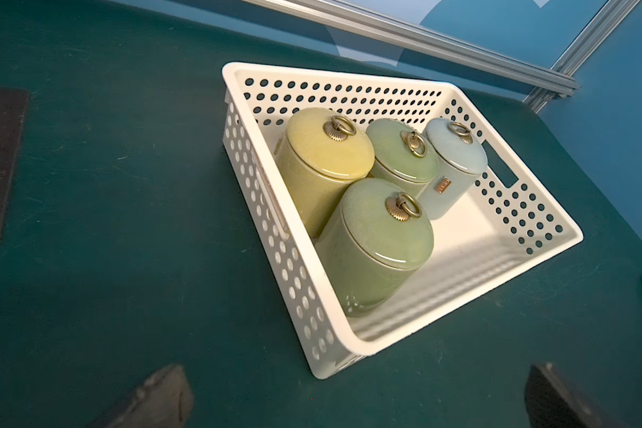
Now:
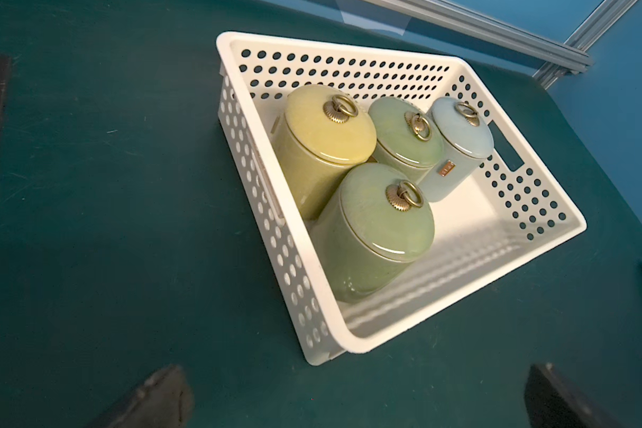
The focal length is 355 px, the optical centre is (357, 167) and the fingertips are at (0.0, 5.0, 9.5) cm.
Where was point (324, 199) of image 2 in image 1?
[326, 216]
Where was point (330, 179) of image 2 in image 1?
[332, 195]
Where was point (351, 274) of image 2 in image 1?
[354, 289]
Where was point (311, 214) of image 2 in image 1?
[313, 231]
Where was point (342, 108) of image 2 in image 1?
[341, 127]
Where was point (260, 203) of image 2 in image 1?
[264, 221]
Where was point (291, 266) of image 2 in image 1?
[295, 279]
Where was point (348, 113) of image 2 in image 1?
[346, 132]
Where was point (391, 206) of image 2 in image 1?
[391, 217]
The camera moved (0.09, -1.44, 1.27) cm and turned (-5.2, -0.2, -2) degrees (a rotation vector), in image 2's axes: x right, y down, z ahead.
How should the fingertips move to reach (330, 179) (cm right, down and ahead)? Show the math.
Match in image 1: (332, 195)
Lens distortion: small, but non-square pixels can throw off triangulation
Estimated depth ≈ 27.3 cm
Right of the camera = (x - centre x) · depth / focal length = (330 - 357) · 27.3 / 355 = -2.1 cm
Down from the camera = (y - centre y) · depth / focal length = (179 - 167) · 27.3 / 355 = 0.9 cm
Offset = (right, down, depth) - fingertips = (-2.1, 0.9, 27.3) - (0.0, 5.0, 9.5) = (-2.1, -4.1, 17.8) cm
Between the fingers? no
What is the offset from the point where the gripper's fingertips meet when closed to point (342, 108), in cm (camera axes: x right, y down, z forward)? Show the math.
Match in image 1: (341, 127)
Lens distortion: small
With the camera's turn undone = (341, 127) rotated by (5.2, 0.2, 2) degrees = (344, 93)
Parallax in y = 93 - 108 = -15 px
Pixels from centre = 93 - 167 = -74 px
Depth = (focal length · move down - pixels from centre · move ahead) / parallax = (355 · (-1.44) - (-74) · 1.27) / (-15) = (-511.2 - (-93.98)) / (-15) = -417.22 / (-15) = 27.8 cm
Right of the camera ≈ -1.2 cm
Down from the camera ≈ -4.3 cm
Offset = (right, down, depth) - fingertips = (-1.2, -4.3, 27.8) - (0.0, 5.0, 9.5) = (-1.2, -9.3, 18.3) cm
Between the fingers? no
